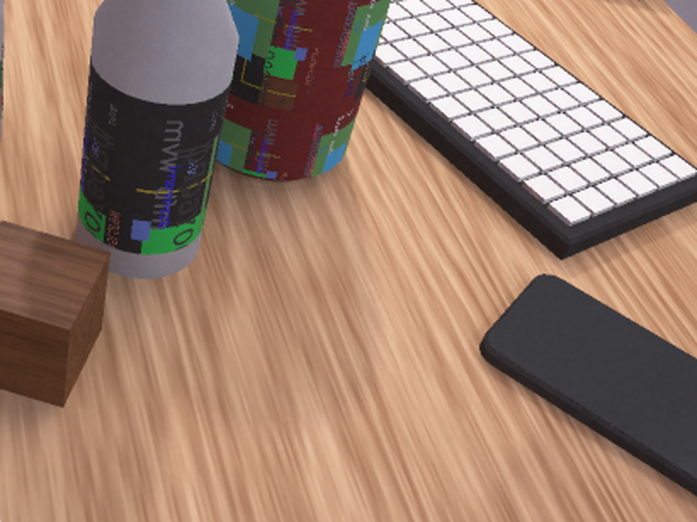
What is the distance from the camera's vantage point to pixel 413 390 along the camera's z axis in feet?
1.469

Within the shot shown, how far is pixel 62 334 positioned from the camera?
0.368m

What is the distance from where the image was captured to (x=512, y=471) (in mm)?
428

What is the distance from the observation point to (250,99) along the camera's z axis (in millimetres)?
492

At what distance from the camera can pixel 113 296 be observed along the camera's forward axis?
0.444 meters

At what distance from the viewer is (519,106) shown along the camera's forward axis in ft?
1.998

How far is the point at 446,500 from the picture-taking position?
1.340 feet

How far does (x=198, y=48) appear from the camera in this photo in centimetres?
38.6
